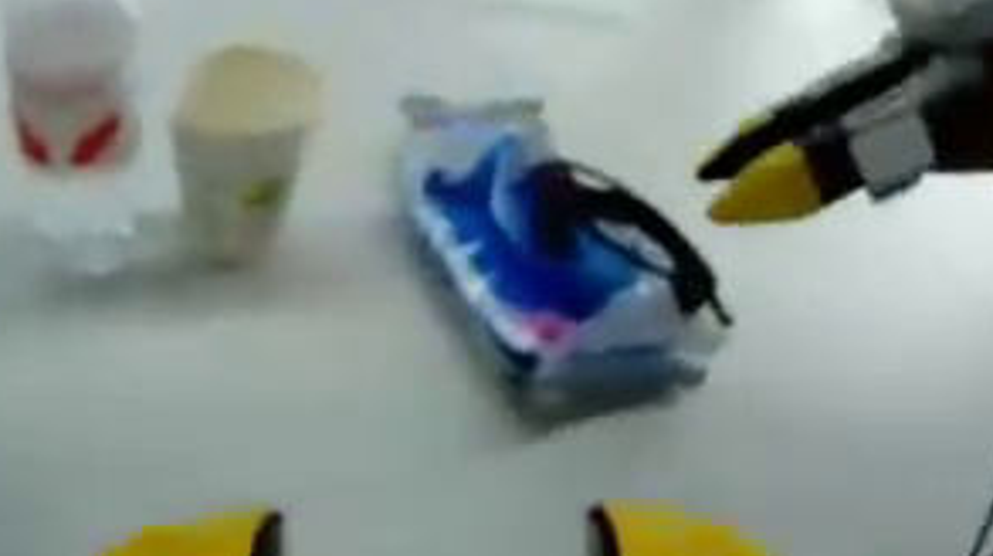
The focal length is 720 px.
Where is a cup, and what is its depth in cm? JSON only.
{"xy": [252, 100], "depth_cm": 30.4}
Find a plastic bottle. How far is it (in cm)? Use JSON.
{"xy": [69, 11], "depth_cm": 21.9}
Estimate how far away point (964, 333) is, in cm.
42.5
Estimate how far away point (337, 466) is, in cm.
25.9
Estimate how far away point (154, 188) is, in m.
0.350
